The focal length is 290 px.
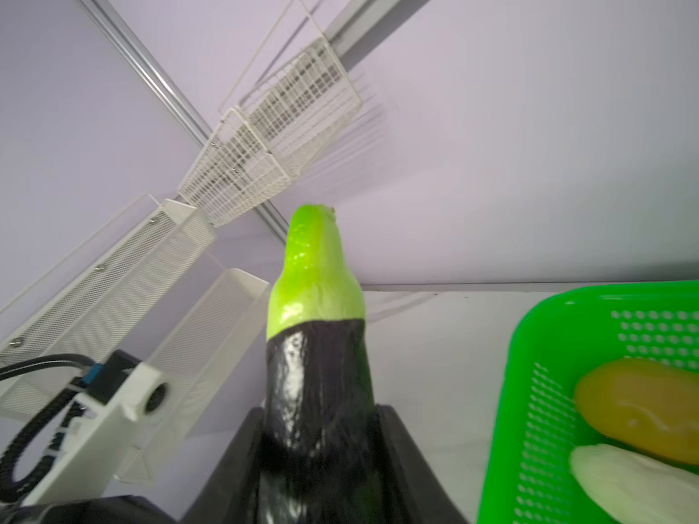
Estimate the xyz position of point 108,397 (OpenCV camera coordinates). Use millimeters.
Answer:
(-157, 83, 178)

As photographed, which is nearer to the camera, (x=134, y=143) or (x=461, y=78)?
(x=461, y=78)

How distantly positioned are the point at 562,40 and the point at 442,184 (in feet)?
0.59

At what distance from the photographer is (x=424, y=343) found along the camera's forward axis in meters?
0.48

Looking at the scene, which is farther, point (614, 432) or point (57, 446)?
point (614, 432)

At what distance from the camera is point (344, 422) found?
70mm

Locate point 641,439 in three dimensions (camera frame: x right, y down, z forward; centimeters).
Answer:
(21.7, 12.4, 24.8)

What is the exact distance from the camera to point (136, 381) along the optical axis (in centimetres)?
18.5

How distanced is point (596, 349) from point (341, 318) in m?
0.32

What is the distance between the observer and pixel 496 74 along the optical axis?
301 millimetres

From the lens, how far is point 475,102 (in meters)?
0.33

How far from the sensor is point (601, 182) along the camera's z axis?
32.4 cm

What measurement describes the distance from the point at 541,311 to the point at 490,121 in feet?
0.63

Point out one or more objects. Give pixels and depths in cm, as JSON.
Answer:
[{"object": "dark eggplant", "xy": [319, 363], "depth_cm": 7.4}, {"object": "potato", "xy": [659, 413], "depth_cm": 24.1}]

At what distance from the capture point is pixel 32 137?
42.4 cm

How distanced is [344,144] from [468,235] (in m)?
0.23

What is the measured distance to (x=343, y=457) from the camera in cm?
6.8

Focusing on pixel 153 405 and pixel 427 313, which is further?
pixel 427 313
